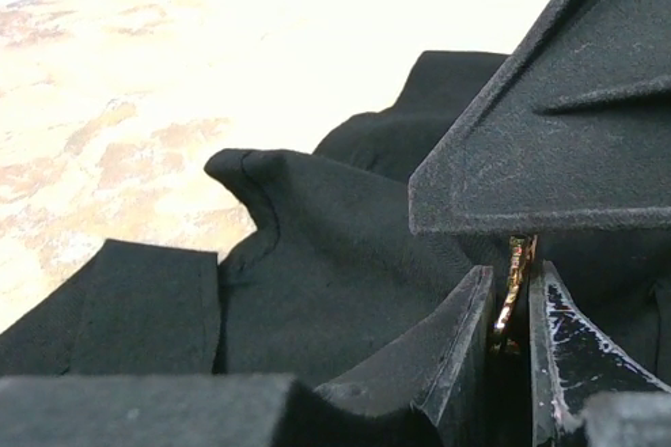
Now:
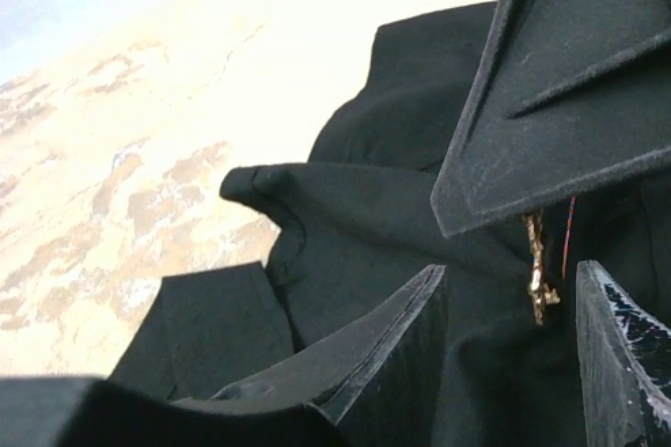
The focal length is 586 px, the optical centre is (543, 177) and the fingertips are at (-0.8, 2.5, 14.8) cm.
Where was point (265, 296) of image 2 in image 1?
[207, 292]
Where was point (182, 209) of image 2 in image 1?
[157, 174]
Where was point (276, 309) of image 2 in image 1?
[213, 309]
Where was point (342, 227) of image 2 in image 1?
[316, 232]
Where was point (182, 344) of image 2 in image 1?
[96, 320]
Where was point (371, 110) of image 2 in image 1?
[391, 125]
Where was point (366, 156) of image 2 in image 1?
[370, 167]
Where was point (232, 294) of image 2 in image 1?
[173, 279]
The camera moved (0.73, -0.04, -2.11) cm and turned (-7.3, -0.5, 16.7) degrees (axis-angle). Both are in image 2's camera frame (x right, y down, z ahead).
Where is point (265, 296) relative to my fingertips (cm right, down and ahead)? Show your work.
Match in image 1: (207, 292)
Lens distortion: small
With the camera's turn undone = (207, 292) rotated by (7.3, 0.5, -16.7) degrees = (257, 304)
Shift in x = 257 - 265 = -8 px, too small to triangulate
Depth by eye: about 23.9 cm
Right of the camera: about -11.5 cm
Down from the camera: about 4.9 cm
Offset = (right, down, depth) - fingertips = (-11.5, 4.9, 23.9) - (-0.8, 2.5, 14.8) = (-10.7, 2.4, 9.1) cm
Is that point where the fingertips would close? no
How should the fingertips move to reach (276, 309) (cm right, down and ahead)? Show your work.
Match in image 1: (213, 309)
Lens distortion: small, but the point shifts too little to triangulate reliably
Depth by eye: about 23.5 cm
Right of the camera = (x - centre x) * depth / focal length = (276 - 543) * 23.5 / 586 = -10.7 cm
Down from the camera = (y - centre y) * depth / focal length = (309 - 177) * 23.5 / 586 = 5.3 cm
Offset = (right, down, depth) - fingertips = (-10.7, 5.3, 23.5) - (-0.8, 2.5, 14.8) = (-9.9, 2.8, 8.7) cm
Is that point where the fingertips would close? no
